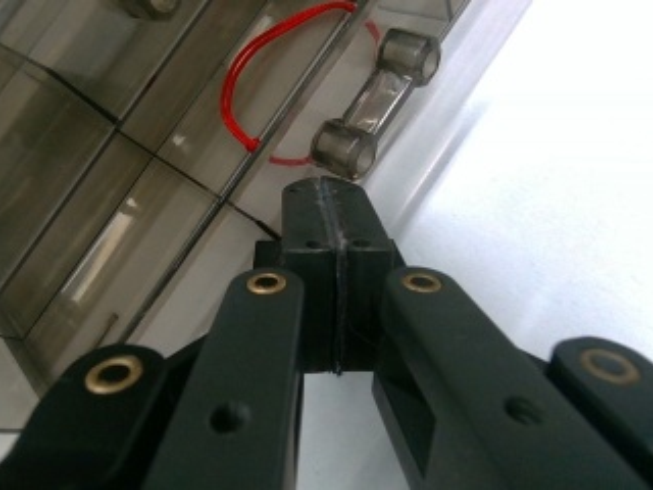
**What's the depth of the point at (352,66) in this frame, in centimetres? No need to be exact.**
~12 cm

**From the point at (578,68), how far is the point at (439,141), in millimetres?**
~33 mm

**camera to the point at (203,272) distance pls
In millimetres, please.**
~121 mm

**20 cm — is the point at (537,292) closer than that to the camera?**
yes

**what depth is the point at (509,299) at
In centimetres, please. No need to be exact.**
~9 cm

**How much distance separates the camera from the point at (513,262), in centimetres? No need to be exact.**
~9 cm

